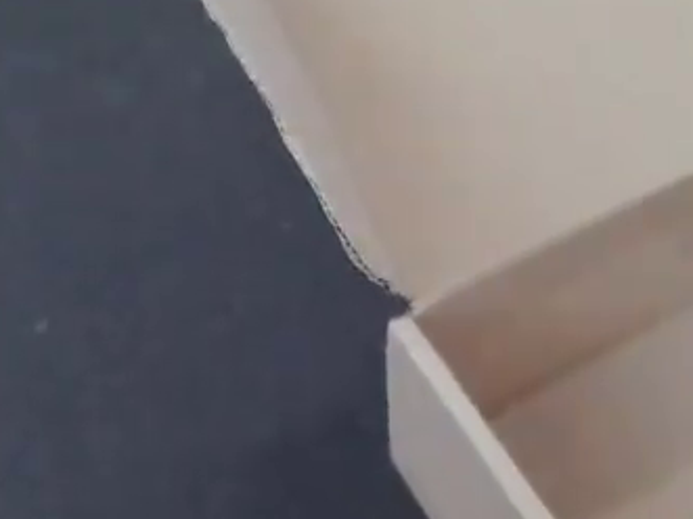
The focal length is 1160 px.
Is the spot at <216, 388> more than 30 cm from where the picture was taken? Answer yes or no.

Yes

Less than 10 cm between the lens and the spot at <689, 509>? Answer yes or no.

No

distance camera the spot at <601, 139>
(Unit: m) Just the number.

0.311

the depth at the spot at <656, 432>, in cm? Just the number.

37.2

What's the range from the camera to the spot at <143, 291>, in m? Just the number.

0.410

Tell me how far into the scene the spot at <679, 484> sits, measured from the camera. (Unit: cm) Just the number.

36.1

